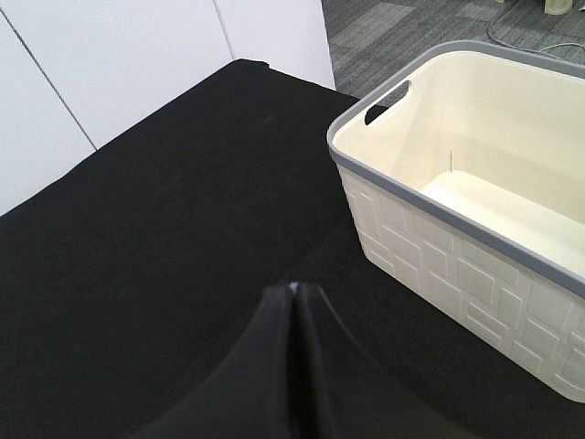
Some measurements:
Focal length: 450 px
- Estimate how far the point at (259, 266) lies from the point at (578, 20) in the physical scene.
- 2236 millimetres
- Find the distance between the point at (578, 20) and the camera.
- 2129 millimetres
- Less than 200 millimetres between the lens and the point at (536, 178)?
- No
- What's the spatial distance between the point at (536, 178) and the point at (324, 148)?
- 336 millimetres
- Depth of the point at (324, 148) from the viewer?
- 799 millimetres
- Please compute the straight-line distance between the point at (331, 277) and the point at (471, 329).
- 181 millimetres
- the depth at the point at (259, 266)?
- 649 millimetres
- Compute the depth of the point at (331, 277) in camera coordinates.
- 604 millimetres
